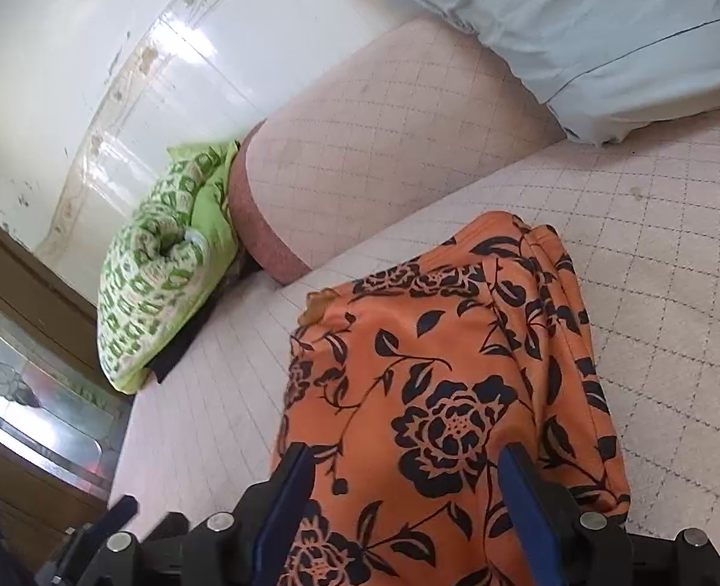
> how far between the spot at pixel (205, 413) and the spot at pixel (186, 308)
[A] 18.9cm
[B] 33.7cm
A
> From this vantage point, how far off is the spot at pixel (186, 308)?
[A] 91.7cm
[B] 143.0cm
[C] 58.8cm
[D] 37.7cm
C
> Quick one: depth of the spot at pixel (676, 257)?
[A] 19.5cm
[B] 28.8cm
A
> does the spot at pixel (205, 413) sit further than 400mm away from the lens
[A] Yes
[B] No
A
